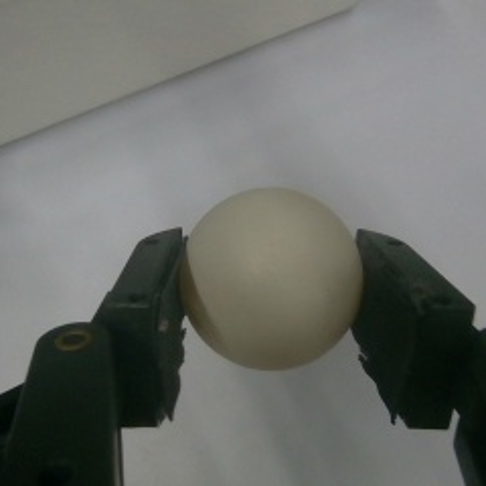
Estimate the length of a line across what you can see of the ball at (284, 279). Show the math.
Real size ≈ 3.2 cm
Opposite edges: (183, 279), (361, 279)
Size in the image = 361 − 183 = 178 px
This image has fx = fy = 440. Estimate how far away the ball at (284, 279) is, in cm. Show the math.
Depth = focal length × real size / size in the image = 440 × 3.2 / 178 = 7.9 cm
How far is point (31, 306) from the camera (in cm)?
21.4
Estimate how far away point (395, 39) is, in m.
0.28
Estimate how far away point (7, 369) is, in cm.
20.5
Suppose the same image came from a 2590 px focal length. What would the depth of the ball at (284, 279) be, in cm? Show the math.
Depth = focal length × real size / size in the image = 2590 × 3.2 / 178 = 46.6 cm
